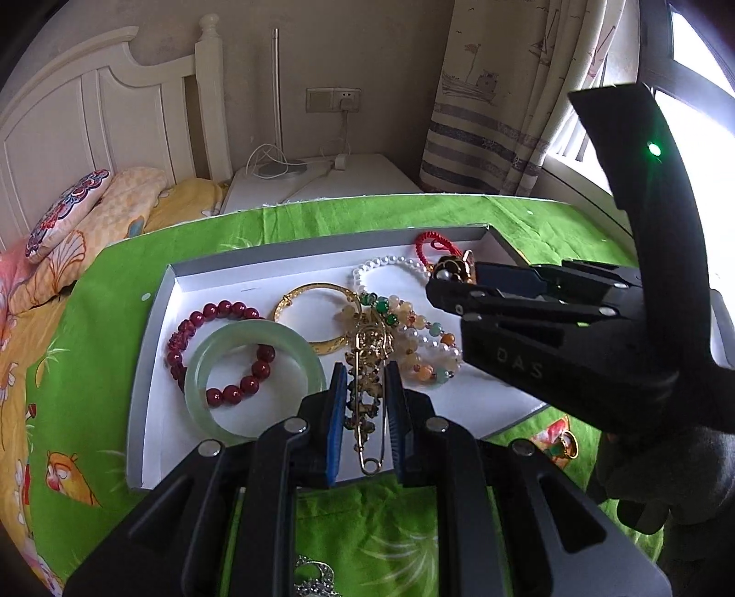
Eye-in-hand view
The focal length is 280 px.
Query: How much further from the lens than the point at [180, 426] is the point at [455, 74]?
a: 15.6 in
b: 30.5 in
Result: a
Query: How much further from the lens than the point at [262, 314] is the point at [206, 93]?
a: 8.1 in
b: 14.4 in
Result: b
Query: Give the 3D distance separating the point at [180, 426] and the point at [300, 98].
a: 99.8 in
b: 36.6 in
c: 22.2 in
d: 60.5 in
Result: b
Query: How much more remote from the camera is the point at [300, 98] than the point at [257, 204]?
a: 4.1 in
b: 1.9 in
Result: a
Query: Tell me the distance between the camera and the point at [264, 415].
a: 10.6 in
b: 5.6 in
Result: b
Query: distance from the point at [455, 74] to the point at [262, 314]?
a: 14.6 in
b: 29.6 in
Result: b
